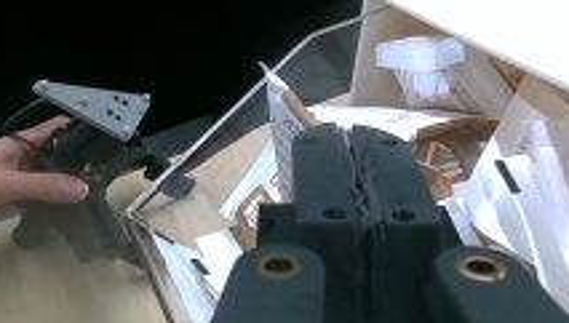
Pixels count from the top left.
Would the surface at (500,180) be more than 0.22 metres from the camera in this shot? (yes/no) No
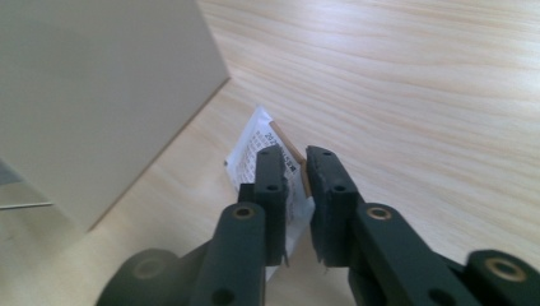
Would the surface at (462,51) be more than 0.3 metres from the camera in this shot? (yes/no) No
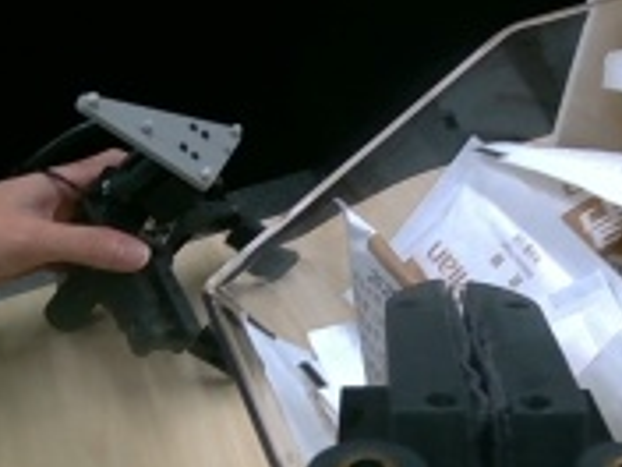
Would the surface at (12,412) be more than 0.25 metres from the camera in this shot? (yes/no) Yes
